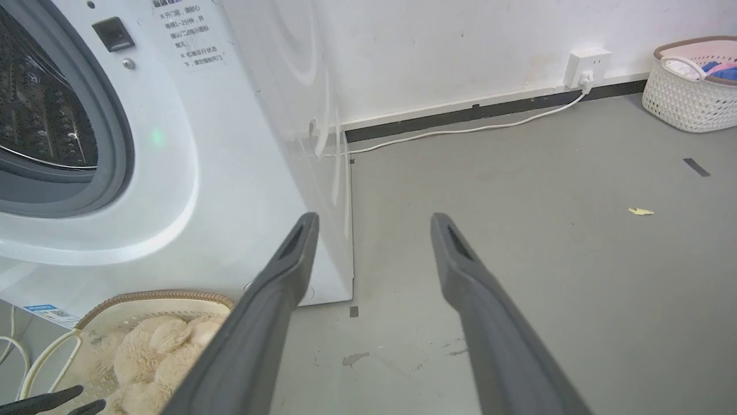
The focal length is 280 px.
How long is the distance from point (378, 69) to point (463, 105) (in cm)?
26.5

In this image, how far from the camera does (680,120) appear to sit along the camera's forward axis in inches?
26.73

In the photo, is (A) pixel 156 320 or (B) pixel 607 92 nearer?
(A) pixel 156 320

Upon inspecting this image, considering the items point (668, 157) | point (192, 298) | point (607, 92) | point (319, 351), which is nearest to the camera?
point (192, 298)

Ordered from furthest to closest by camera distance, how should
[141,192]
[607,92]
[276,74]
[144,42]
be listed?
[607,92] > [141,192] > [276,74] > [144,42]

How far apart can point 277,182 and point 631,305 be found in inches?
22.96

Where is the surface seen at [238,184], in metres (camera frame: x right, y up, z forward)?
(-0.133, 0.022, 0.293)

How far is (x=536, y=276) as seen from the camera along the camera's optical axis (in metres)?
0.510

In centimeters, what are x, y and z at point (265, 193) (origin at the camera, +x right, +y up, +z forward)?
(-10.8, 1.2, 30.5)

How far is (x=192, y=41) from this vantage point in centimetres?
19.7

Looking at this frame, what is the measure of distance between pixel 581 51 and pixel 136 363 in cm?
116.1

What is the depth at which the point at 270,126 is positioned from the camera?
0.250 m

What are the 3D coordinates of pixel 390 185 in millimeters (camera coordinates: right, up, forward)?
(63, 52, 738)

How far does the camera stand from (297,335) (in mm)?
512

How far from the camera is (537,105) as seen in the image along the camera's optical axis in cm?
81.0

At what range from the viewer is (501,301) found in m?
0.074

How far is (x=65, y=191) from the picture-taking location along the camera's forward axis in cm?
34.9

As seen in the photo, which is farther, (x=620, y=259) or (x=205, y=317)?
(x=620, y=259)

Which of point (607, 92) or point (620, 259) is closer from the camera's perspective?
point (620, 259)

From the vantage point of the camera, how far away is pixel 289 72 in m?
0.330

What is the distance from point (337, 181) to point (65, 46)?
397mm

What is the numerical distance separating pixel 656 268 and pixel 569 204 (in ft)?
0.609

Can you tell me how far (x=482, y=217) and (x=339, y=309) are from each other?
360mm
